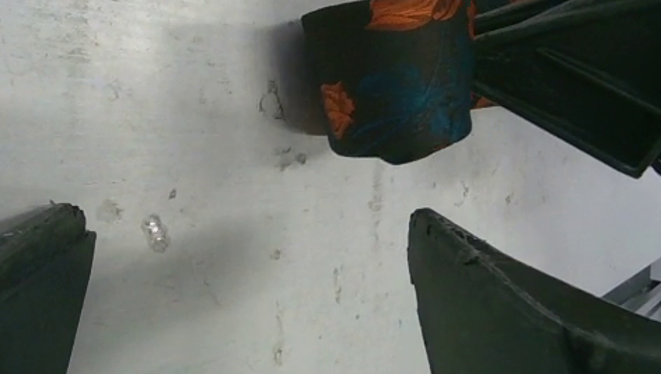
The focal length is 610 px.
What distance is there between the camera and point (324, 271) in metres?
0.23

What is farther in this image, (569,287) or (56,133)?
(56,133)

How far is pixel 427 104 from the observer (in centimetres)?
17.9

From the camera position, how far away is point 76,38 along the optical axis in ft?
0.47

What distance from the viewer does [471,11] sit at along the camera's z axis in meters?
0.19

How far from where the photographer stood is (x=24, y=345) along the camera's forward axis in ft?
0.35

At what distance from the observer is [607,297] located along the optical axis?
0.56 metres

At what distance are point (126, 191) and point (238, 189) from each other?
42 mm

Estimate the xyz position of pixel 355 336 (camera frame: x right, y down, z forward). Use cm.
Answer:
(0.9, 6.0, 25.3)

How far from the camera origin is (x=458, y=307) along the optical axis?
114 millimetres

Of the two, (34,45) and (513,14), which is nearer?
(34,45)

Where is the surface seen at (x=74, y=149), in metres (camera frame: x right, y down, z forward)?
(-0.064, -0.009, 0.146)

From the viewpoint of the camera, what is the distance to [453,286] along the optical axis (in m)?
0.12

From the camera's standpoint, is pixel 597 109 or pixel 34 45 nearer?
pixel 34 45

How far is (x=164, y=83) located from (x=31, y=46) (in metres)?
0.04

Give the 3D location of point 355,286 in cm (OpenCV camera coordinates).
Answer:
(0.9, 3.9, 24.9)

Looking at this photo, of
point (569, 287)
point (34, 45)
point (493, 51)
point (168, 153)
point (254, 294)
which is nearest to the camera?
point (569, 287)

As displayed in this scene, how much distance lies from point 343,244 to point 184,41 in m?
0.11

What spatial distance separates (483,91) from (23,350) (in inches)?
7.28

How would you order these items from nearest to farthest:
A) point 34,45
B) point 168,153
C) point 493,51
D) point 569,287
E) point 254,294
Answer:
point 569,287, point 34,45, point 168,153, point 254,294, point 493,51

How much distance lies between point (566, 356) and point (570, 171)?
1.298 ft

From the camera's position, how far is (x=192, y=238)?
18.0cm

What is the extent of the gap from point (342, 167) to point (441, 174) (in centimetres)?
7.8
